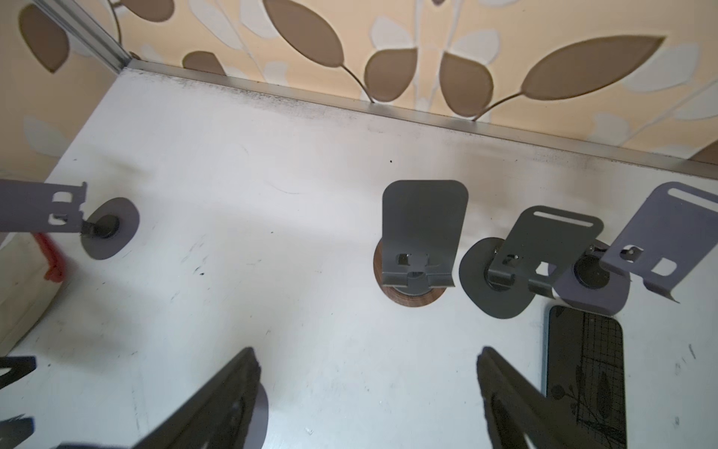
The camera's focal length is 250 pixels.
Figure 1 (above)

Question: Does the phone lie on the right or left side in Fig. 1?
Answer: right

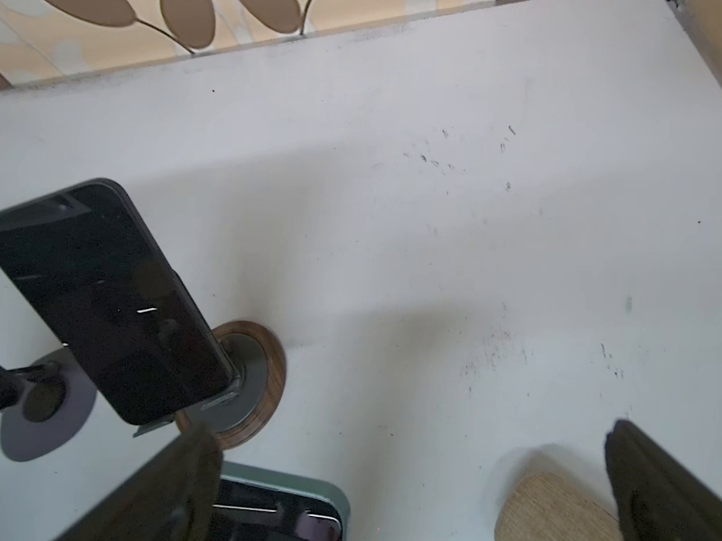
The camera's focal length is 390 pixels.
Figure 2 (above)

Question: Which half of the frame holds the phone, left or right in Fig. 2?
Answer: left

